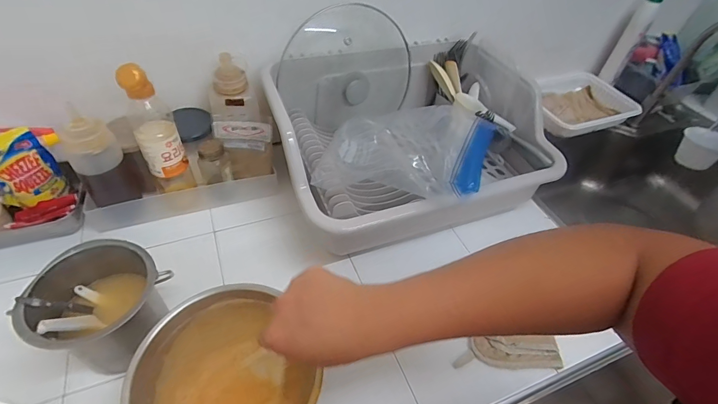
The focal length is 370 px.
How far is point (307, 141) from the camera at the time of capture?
62.7 cm

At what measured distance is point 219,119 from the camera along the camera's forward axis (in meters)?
0.614

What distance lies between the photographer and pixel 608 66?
992 millimetres

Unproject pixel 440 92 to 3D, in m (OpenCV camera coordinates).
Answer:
(0.175, -0.236, 0.792)

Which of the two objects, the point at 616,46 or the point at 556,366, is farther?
the point at 616,46

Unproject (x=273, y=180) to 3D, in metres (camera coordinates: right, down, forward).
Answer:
(-0.156, -0.039, 0.667)

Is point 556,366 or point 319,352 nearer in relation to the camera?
point 319,352

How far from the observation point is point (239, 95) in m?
0.599

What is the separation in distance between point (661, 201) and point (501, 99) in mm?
694

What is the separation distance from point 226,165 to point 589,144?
0.837 metres

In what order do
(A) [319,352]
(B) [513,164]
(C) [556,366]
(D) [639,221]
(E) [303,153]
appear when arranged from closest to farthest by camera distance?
1. (A) [319,352]
2. (C) [556,366]
3. (E) [303,153]
4. (B) [513,164]
5. (D) [639,221]

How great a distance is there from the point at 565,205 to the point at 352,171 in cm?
75.6

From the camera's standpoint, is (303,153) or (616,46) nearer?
(303,153)

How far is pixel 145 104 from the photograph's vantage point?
51.0 centimetres

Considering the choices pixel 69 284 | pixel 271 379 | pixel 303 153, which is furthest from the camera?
pixel 303 153

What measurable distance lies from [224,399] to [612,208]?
1.093 metres

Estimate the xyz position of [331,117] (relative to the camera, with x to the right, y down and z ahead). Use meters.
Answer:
(-0.056, -0.173, 0.749)

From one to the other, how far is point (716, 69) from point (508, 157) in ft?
2.674

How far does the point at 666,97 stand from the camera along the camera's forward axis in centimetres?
93.9

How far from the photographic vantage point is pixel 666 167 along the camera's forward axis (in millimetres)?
1012

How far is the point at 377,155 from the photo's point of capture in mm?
681

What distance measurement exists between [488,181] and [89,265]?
59.8 cm

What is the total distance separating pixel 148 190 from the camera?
2.093 ft
